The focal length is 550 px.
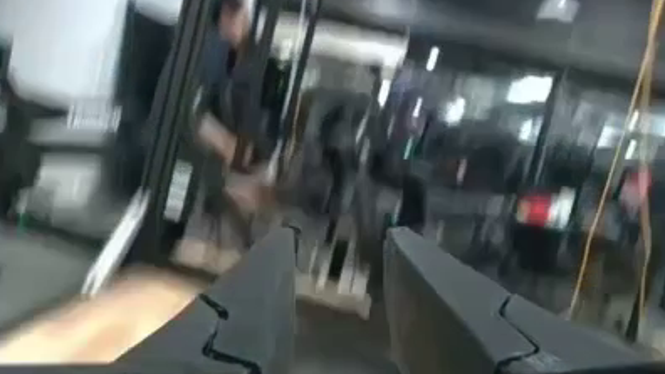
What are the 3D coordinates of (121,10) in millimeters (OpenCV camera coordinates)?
(-1315, -1100, 3286)

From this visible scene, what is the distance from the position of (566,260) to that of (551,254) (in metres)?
0.123

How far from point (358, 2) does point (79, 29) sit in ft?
6.146

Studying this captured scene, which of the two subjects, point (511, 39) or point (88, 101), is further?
point (511, 39)

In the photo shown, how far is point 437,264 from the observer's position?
8.8cm

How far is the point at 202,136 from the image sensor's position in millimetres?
792

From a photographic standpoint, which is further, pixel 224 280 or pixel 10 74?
pixel 10 74

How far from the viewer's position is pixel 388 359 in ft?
1.685

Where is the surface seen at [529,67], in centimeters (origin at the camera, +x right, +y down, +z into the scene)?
(141.8, -86.4, 400.2)

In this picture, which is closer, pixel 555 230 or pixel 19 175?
pixel 19 175

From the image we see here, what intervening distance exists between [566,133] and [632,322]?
1.372 meters

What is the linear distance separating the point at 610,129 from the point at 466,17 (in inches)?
51.37

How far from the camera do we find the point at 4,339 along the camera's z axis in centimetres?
51.1

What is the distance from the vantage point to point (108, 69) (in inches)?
130.14

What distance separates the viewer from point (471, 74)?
4.008m

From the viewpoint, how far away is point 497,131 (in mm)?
4048

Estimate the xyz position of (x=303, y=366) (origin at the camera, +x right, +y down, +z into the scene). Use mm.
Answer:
(-28, 166, 510)

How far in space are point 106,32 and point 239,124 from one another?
1.738 metres

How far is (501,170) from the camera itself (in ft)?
13.401

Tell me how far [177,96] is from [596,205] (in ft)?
12.365

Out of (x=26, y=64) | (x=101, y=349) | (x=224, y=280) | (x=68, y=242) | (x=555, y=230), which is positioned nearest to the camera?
(x=224, y=280)

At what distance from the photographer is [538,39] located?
3.983m

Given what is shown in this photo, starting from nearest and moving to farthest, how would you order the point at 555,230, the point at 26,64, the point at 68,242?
the point at 68,242 → the point at 26,64 → the point at 555,230
